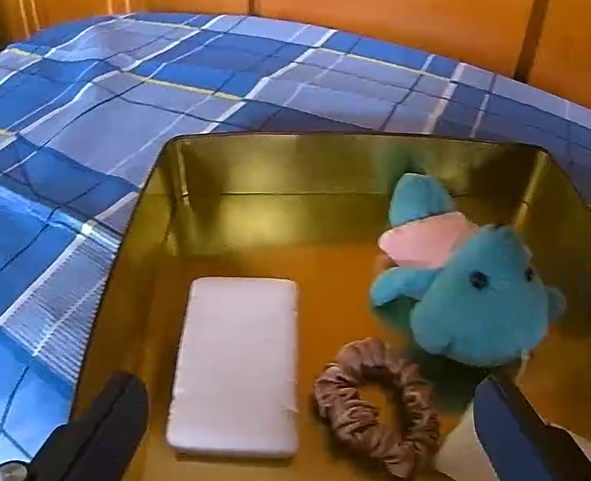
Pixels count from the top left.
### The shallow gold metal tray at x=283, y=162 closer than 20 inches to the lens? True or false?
True.

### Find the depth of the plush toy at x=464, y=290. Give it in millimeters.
About 216 millimeters from the camera.

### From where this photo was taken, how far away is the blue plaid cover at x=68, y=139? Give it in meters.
The blue plaid cover at x=68, y=139 sits about 0.399 meters away.

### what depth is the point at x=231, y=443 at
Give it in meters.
I'd estimate 0.188 meters.

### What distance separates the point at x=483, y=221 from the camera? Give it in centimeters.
The point at x=483, y=221 sits about 32.9 centimeters away.

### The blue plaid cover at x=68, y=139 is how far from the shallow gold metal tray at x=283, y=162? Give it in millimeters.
Roughly 220 millimeters.

